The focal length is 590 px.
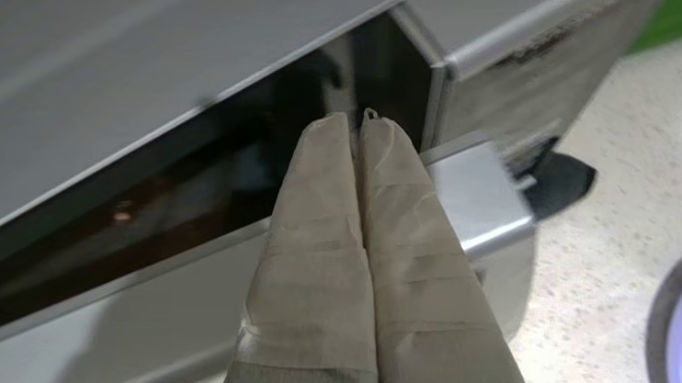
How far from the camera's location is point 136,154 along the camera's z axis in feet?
0.519

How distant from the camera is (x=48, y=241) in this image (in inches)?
6.49

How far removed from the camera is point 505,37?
15.9 cm

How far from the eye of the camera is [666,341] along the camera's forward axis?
40.9 centimetres

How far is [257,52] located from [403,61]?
41mm

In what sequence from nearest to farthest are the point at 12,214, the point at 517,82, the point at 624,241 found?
the point at 12,214 → the point at 517,82 → the point at 624,241

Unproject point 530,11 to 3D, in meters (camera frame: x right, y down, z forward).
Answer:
(0.050, -0.048, 0.159)

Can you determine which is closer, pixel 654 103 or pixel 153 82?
pixel 153 82

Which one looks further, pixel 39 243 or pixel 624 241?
pixel 624 241

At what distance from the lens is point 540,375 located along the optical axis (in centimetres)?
40.6

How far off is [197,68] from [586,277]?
1.137ft

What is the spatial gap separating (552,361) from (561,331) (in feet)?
0.069

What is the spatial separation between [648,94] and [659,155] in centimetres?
4.8

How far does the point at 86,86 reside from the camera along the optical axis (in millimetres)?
163

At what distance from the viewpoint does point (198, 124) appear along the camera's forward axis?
0.161m

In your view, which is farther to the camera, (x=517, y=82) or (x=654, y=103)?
(x=654, y=103)

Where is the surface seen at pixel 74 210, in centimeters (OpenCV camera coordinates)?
(-7.6, 0.5, 16.3)

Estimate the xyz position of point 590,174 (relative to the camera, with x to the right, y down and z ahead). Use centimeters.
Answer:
(17.4, -1.3, 42.8)

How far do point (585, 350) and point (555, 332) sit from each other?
22 millimetres

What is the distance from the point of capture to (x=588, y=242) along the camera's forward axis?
1.408 feet

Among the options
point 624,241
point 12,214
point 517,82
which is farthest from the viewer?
point 624,241

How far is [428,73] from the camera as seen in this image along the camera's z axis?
161 mm

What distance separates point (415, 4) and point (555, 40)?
4.7 cm
